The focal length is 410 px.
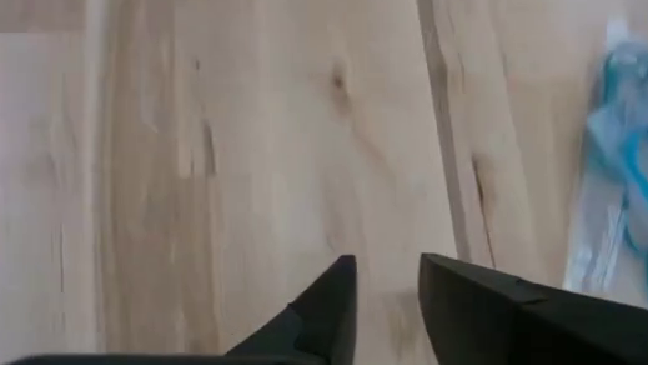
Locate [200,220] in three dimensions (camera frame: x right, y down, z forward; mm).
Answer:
(-59, 18, 197)

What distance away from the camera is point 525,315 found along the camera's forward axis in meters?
0.061

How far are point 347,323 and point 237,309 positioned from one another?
0.117 metres

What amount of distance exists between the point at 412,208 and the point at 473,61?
9.2 cm

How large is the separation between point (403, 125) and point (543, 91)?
0.280 feet

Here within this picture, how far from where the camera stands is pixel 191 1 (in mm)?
224

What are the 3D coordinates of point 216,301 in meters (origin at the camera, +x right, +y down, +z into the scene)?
(-0.049, 0.055, 0.188)

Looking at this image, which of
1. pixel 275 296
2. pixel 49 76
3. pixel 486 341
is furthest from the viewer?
pixel 49 76

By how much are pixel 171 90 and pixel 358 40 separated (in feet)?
0.335

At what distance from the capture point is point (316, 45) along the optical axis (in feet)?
0.729

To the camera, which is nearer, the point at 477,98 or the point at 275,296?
the point at 275,296

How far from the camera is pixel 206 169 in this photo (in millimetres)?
203

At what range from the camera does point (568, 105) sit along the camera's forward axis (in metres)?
0.222

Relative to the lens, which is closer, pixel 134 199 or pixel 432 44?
pixel 134 199

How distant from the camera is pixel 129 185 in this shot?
0.199 meters

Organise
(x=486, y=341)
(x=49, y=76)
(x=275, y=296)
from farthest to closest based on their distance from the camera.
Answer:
(x=49, y=76)
(x=275, y=296)
(x=486, y=341)

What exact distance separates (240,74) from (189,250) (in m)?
0.093

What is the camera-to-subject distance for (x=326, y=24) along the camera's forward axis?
22.5 cm

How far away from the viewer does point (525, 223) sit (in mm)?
204

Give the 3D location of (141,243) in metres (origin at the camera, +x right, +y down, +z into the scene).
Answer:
(-0.085, 0.028, 0.193)

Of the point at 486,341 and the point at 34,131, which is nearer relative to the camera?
the point at 486,341

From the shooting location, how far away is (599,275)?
0.198 meters

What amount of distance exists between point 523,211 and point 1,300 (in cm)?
25.1
